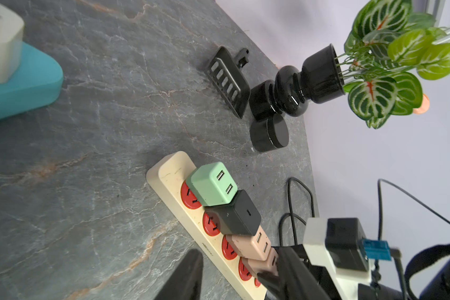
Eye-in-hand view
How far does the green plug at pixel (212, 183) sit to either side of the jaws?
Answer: 2.5 cm left
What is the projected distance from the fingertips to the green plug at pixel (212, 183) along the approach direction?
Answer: about 8.5 cm
